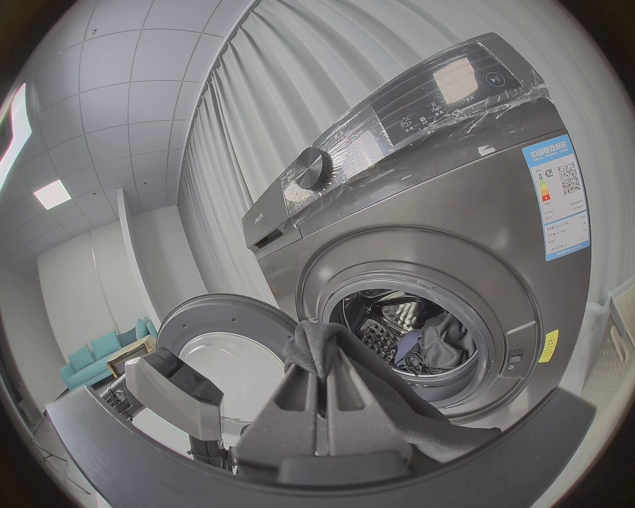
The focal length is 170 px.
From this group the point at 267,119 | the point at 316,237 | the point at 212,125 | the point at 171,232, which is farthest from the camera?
the point at 171,232

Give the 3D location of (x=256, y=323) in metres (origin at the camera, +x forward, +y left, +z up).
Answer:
(0.349, 0.134, -0.154)

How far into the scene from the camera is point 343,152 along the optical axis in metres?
0.20

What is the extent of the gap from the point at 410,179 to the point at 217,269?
2.78 m

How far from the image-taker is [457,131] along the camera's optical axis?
109 millimetres

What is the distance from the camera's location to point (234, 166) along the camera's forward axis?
124.8 centimetres

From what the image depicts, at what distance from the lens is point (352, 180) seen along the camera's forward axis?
19.5 cm

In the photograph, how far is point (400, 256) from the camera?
0.21 meters

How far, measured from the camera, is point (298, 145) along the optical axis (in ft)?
2.76

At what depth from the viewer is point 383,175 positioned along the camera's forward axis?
0.17 metres

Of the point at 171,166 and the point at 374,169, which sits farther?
the point at 171,166

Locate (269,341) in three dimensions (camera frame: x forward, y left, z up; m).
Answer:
(0.353, 0.110, -0.198)

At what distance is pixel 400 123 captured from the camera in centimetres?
14.0

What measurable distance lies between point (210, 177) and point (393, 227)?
7.061 ft

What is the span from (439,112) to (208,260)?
3.26m

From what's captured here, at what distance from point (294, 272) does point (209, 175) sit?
6.684ft

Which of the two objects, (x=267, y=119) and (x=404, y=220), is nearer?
(x=404, y=220)

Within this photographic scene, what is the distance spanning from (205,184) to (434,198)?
239.9 cm

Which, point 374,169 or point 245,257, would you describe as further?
point 245,257

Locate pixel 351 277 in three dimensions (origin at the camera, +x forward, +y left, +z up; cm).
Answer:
(27.0, -5.3, -3.9)

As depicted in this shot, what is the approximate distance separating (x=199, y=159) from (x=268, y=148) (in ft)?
5.22

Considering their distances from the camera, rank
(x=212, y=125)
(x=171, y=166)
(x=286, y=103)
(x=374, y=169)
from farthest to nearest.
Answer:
(x=171, y=166) > (x=212, y=125) > (x=286, y=103) > (x=374, y=169)

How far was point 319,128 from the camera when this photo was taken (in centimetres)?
75.7
